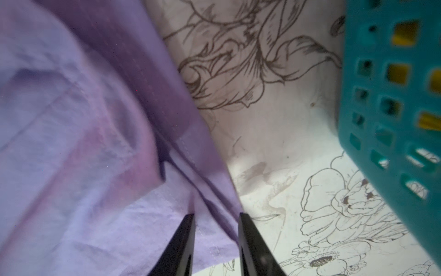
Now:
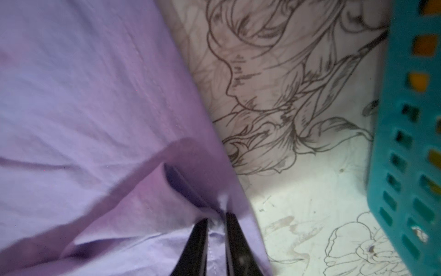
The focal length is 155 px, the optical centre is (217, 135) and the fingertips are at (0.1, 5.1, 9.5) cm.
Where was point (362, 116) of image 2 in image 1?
[330, 35]
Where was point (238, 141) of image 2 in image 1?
[199, 64]
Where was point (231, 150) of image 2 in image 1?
[191, 77]
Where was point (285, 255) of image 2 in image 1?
[260, 210]
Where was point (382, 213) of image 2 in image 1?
[351, 139]
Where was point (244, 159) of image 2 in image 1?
[208, 89]
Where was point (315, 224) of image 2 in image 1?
[289, 172]
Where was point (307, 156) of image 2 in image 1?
[276, 86]
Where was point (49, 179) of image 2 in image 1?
out of view
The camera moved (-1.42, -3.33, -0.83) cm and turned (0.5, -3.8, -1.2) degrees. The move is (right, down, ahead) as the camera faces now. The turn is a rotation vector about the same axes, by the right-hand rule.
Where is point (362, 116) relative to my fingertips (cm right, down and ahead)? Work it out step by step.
Match in image 1: (330, 35)
Lens distortion: small
With the camera's turn undone = (330, 35) rotated by (-0.5, 3.8, 1.2) degrees = (348, 34)
Shift in y = 34 - 116 = -82 px
Pixels from centre = 34 - 135 = -101 px
Depth = (focal length * move down - pixels from centre * move ahead) / shift = (155 * (-3.33) - (-101) * (-0.83)) / (-82) = (-516.15 - 83.83) / (-82) = -599.98 / (-82) = 7.3 cm
Right of the camera = (x - centre x) * depth / focal length = (362 - 217) * 7.3 / 155 = 6.8 cm
Down from the camera = (y - centre y) * depth / focal length = (116 - 135) * 7.3 / 155 = -0.9 cm
From the fingertips = (right, down, depth) - fingertips = (6.8, -0.9, 7.3) - (0.1, 5.1, 9.5) = (6.7, -6.0, -2.2) cm
Would the fingertips close on that exact spot? no
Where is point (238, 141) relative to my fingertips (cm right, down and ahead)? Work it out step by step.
Match in image 1: (199, 64)
Lens distortion: small
With the camera's turn undone = (199, 64) rotated by (-0.5, 3.8, 1.2) degrees = (211, 66)
Shift in y = 66 - 141 = -75 px
Pixels from centre = 66 - 135 = -69 px
Depth = (focal length * move down - pixels from centre * move ahead) / shift = (155 * (-3.33) - (-69) * (-0.83)) / (-75) = (-516.15 - 57.27) / (-75) = -573.42 / (-75) = 7.6 cm
Right of the camera = (x - centre x) * depth / focal length = (238 - 217) * 7.6 / 155 = 1.0 cm
Down from the camera = (y - centre y) * depth / focal length = (141 - 135) * 7.6 / 155 = 0.3 cm
From the fingertips = (right, down, depth) - fingertips = (1.0, 0.3, 7.6) - (0.1, 5.1, 9.5) = (0.9, -4.8, -1.9) cm
Would the fingertips close on that exact spot? no
